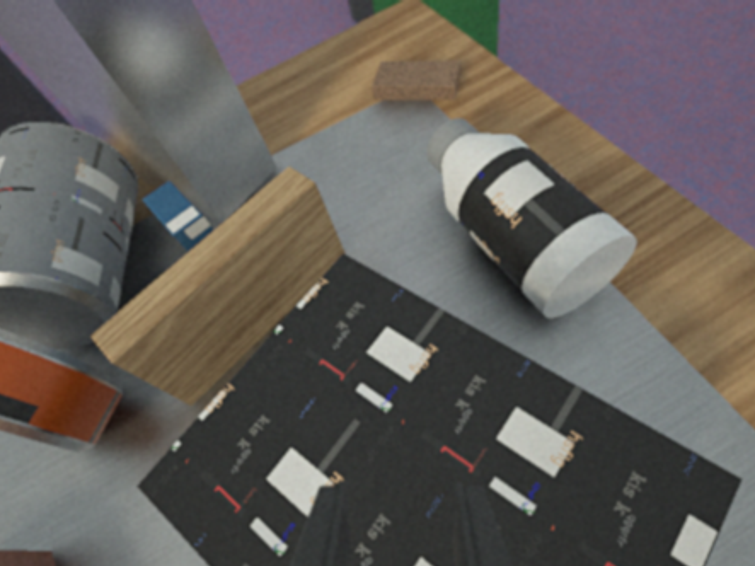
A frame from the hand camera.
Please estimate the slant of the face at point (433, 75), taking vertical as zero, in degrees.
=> 90
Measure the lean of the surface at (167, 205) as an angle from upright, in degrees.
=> 90
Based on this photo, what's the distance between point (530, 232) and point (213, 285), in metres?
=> 0.142
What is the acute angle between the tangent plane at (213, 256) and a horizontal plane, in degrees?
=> 1
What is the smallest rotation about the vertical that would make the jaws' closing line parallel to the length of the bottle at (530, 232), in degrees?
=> 59
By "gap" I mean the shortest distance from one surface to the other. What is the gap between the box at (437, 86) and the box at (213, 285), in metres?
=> 0.126
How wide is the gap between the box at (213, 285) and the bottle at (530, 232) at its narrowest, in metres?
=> 0.060
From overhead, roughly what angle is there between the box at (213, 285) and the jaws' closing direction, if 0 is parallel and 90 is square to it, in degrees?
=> 48
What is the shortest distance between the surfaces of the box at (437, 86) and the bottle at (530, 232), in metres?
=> 0.063
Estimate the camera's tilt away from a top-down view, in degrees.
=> 33
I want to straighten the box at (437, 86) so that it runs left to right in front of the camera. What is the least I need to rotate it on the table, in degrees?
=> 13
